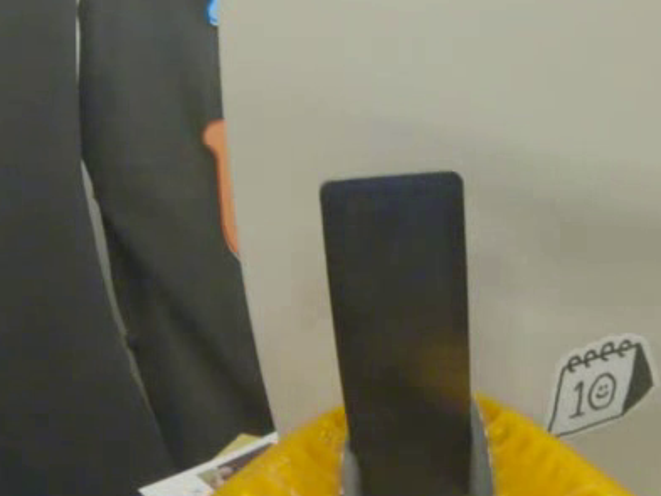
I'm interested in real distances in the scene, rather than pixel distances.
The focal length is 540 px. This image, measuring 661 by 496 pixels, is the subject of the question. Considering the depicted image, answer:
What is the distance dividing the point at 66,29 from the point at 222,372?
30.51 inches

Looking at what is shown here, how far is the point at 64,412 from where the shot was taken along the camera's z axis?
34.04 inches

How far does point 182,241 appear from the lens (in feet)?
3.02

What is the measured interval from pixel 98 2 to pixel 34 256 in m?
0.54

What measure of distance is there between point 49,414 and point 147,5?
85.7 cm

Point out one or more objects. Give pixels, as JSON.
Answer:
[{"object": "white shoe cabinet door", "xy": [601, 133]}, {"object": "flat black handle", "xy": [401, 320]}]

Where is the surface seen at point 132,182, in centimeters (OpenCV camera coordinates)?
(-35.7, -12.4, 91.4)

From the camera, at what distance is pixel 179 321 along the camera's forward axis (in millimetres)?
956

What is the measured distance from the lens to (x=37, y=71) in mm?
816

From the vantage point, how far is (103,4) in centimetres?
85.6

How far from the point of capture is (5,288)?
80.7 cm

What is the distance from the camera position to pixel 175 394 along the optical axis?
995 millimetres

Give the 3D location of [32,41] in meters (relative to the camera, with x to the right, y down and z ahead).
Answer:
(-0.558, -0.400, 0.801)

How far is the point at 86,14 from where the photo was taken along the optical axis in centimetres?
86.4

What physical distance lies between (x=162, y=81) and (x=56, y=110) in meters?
0.21
